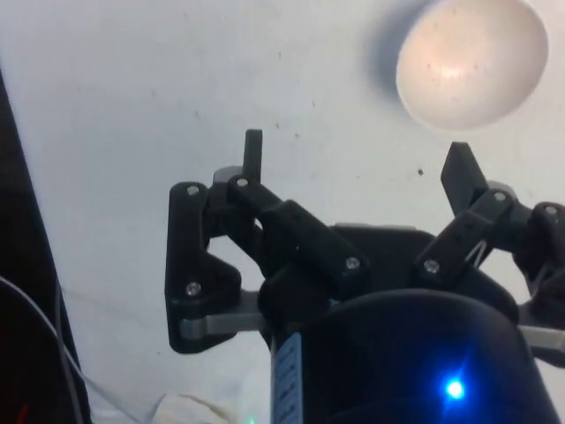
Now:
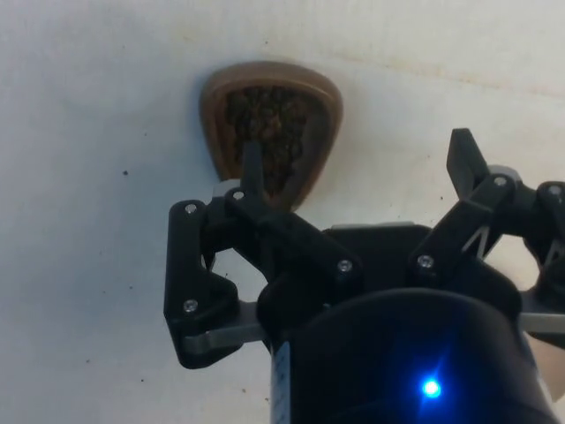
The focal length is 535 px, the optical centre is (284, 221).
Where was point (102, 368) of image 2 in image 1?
[165, 101]
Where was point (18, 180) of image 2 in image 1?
out of view
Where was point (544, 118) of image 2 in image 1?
out of view
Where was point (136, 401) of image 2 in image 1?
[192, 135]
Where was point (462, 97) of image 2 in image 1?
out of view
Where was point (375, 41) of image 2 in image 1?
out of view
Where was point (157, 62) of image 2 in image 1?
out of view
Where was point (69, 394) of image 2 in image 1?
[139, 127]
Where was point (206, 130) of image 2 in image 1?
out of view
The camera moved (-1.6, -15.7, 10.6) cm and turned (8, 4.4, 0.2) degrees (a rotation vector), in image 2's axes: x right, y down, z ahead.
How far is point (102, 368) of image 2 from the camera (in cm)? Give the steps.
Same point in image 1: (165, 101)
Lens distortion: small
Corrected for the turn = (165, 101) rotated by (-8, -4.4, -0.2) degrees = (124, 176)
Disparity in y = 176 − 368 = -192 px
Pixels from centre = 176 − 221 = -45 px
Depth = (focal length × move down − pixels from centre × move ahead) / disparity = (535 × (-15.7) − (-45) × 10.6) / (-192) = (-8399.5 − (-477)) / (-192) = -7922.5 / (-192) = 41.3 cm
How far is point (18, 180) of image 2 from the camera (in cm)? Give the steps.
Same point in image 1: out of view, so can't triangulate
Depth ≈ 32.8 cm
